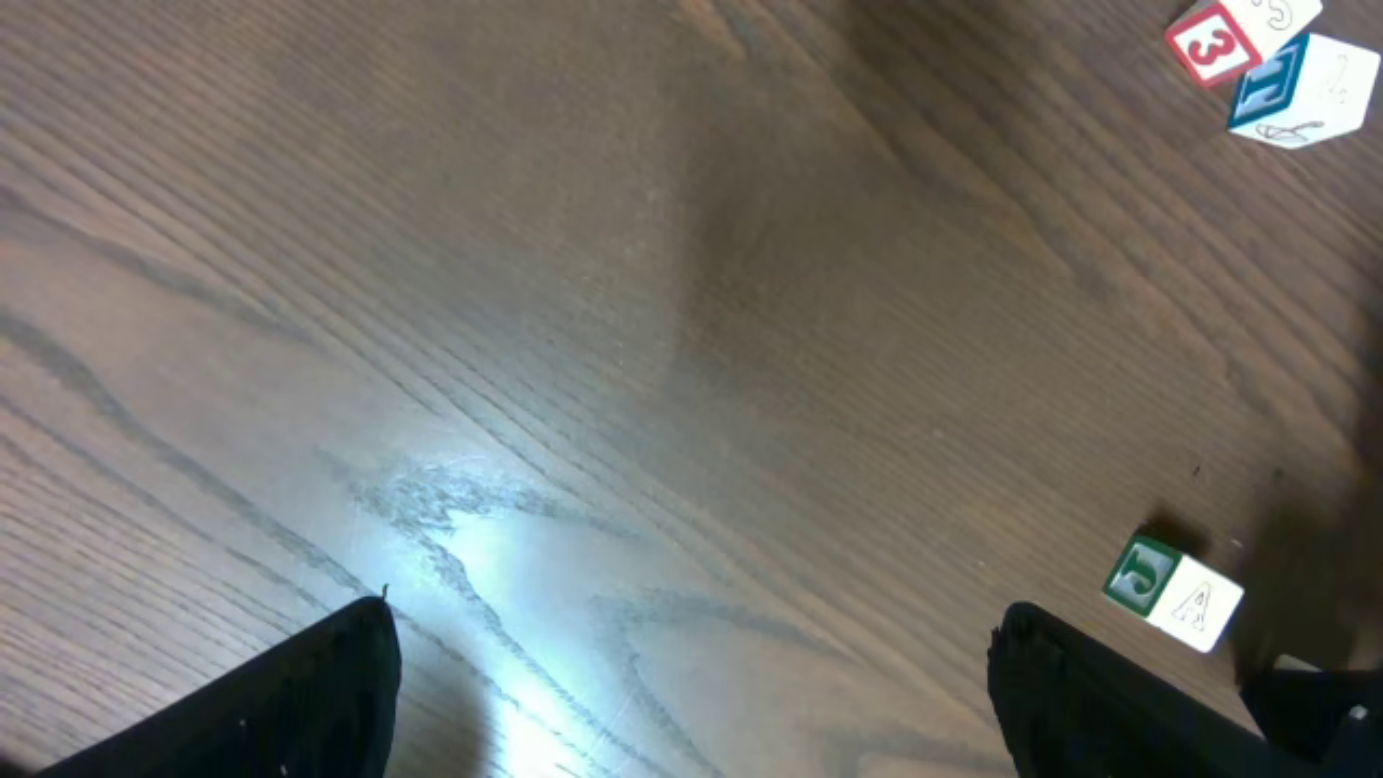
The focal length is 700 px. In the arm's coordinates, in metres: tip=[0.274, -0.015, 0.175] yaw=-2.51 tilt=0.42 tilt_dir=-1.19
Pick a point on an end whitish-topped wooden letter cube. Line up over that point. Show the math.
End whitish-topped wooden letter cube: pixel (1226, 33)
Where the gripper would land: (645, 450)
Gap right in the picture ≈ 0.218 m
Gap up in the picture ≈ 0.160 m
Picture right, in the arm's axes = (cos(yaw), sin(yaw)) = (cos(-2.51), sin(-2.51)) = (-0.807, -0.590)
Picture up, in the arm's axes = (-sin(yaw), cos(yaw)) = (0.590, -0.807)
Move = gap right × picture right + gap up × picture up = 0.218 × (-0.807, -0.590) + 0.160 × (0.590, -0.807) = (-0.082, -0.258) m
New position = tip + move = (0.274, -0.015) + (-0.082, -0.258) = (0.192, -0.273) m
Length of the move = √((-0.082)² + (-0.258)²) = 0.271 m
Lined up already (within 0.02 m)? 0.271 ≥ 0.02, so no
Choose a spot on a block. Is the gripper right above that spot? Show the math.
Block: pixel (1174, 593)
Where the gripper would land: (645, 450)
Gap right in the picture ≈ 0.203 m
Gap up in the picture ≈ -0.053 m
Picture right, in the arm's axes = (cos(yaw), sin(yaw)) = (cos(-2.51), sin(-2.51)) = (-0.807, -0.590)
Picture up, in the arm's axes = (-sin(yaw), cos(yaw)) = (0.590, -0.807)
Move = gap right × picture right + gap up × picture up = 0.203 × (-0.807, -0.590) + (-0.053) × (0.590, -0.807) = (-0.195, -0.077) m
New position = tip + move = (0.274, -0.015) + (-0.195, -0.077) = (0.079, -0.092) m
Length of the move = √((-0.195)² + (-0.077)²) = 0.210 m
Lined up (within 0.02 m)? 0.210 ≥ 0.02, so no
